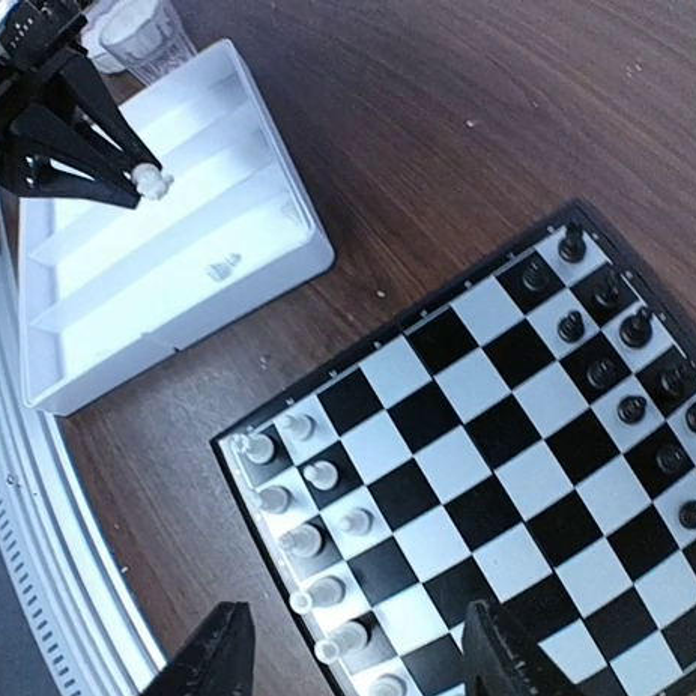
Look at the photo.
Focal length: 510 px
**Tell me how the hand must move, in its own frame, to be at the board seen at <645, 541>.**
right: 0.152 metres, then down: 0.091 metres, then forward: 0.105 metres

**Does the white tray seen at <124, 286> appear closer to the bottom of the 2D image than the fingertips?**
no

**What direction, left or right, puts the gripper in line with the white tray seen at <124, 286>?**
left

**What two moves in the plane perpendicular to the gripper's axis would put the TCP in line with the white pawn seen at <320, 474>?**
left: 0.018 metres, then down: 0.082 metres

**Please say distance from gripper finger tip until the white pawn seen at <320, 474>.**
0.184 metres

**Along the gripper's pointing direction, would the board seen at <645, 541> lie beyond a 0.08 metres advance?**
yes

